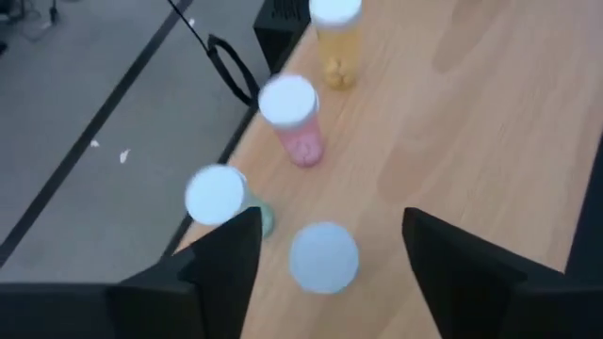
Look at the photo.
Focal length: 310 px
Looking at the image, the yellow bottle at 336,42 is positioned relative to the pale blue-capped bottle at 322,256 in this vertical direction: up.
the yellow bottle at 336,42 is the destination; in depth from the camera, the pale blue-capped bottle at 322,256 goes farther
